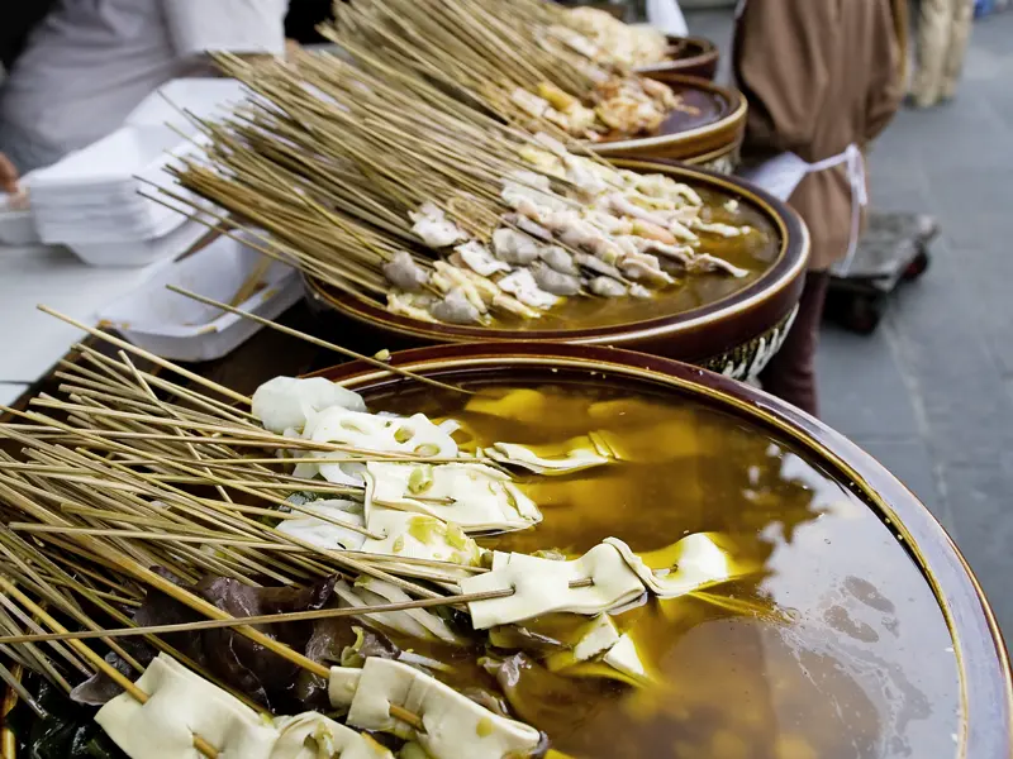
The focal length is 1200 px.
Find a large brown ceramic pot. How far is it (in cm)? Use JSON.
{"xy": [667, 330], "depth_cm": 79.4}
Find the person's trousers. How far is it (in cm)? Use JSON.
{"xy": [799, 351], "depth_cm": 137.5}
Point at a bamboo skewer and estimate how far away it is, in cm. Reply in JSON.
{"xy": [313, 340], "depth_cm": 75.2}
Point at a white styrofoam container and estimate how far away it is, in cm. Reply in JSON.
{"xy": [200, 320], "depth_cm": 100.5}
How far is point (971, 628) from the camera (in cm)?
61.4
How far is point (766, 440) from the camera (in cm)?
72.5
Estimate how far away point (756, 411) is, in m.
0.73
